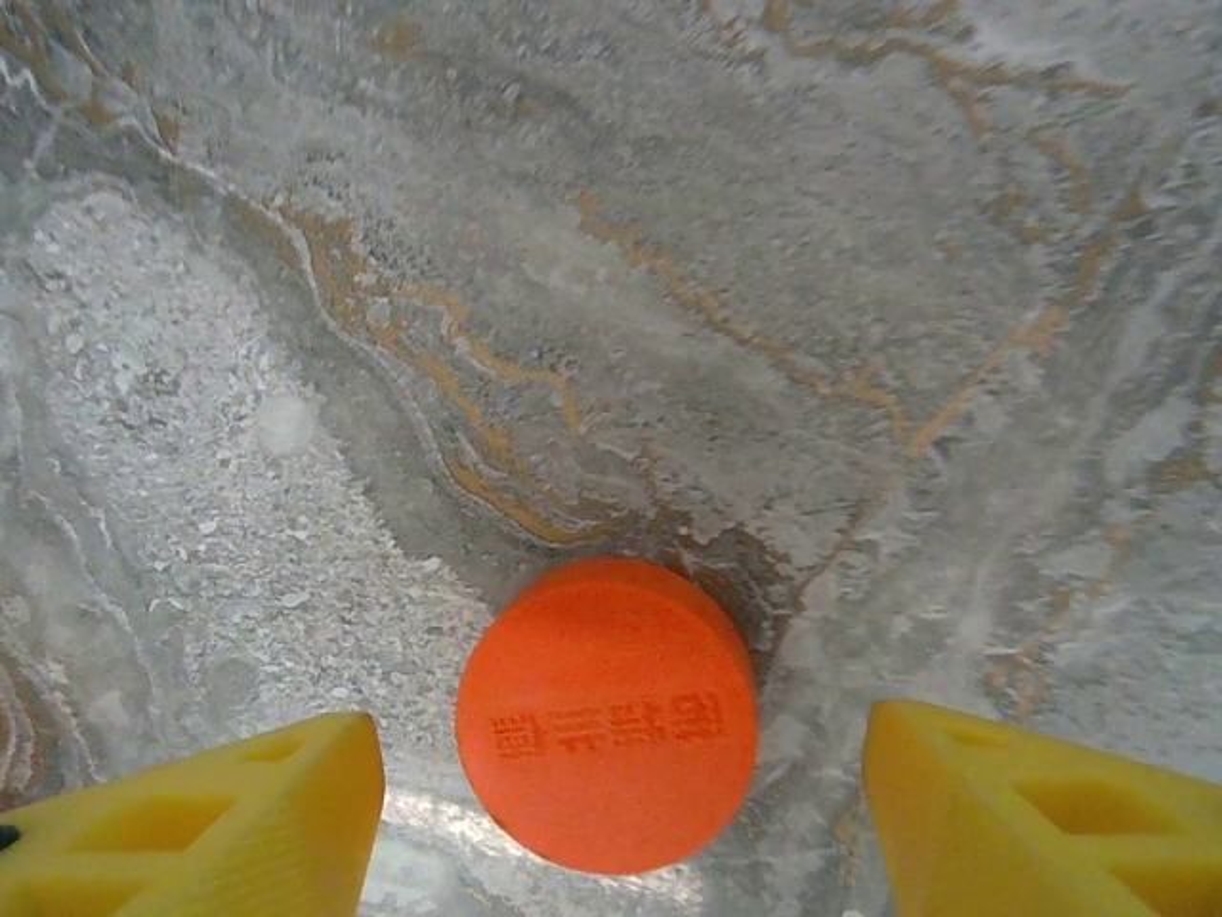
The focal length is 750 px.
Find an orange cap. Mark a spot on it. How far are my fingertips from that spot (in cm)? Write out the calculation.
Where the fingertips would meet: pixel (622, 741), depth: about 9.3 cm
Orange cap: pixel (604, 717), depth: about 12.1 cm
Ahead = object depth - fingertip depth = 12.1 - 9.3 = 2.8 cm
Right of the fingertips: about -0.3 cm
Down from the fingertips: about 0.6 cm
Distance = sqrt(ahead^2 + right^2 + down^2) = sqrt(2.8^2 + (-0.3)^2 + 0.6^2) = 2.9 cm
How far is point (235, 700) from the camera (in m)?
0.151
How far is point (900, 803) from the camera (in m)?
0.084
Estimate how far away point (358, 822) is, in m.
0.087
